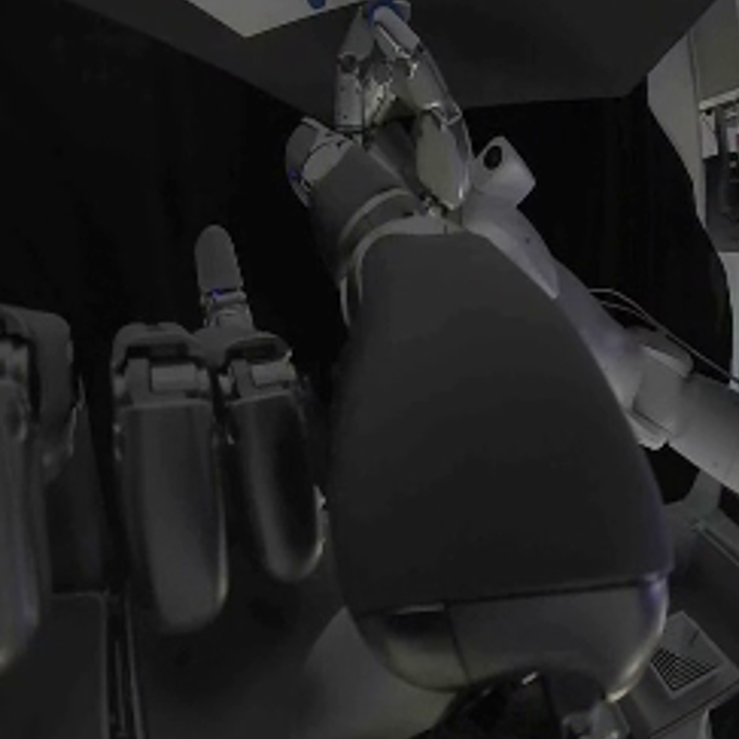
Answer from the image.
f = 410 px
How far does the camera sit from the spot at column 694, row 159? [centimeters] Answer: It's 123.7 cm away.
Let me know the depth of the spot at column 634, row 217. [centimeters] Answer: About 118.9 cm from the camera.
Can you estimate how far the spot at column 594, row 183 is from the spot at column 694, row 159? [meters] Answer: It comes to 0.577 m.
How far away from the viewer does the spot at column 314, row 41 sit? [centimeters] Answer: It's about 40.5 cm away.
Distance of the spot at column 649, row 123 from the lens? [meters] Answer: About 1.148 m from the camera.
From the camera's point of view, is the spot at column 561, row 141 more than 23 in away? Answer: yep
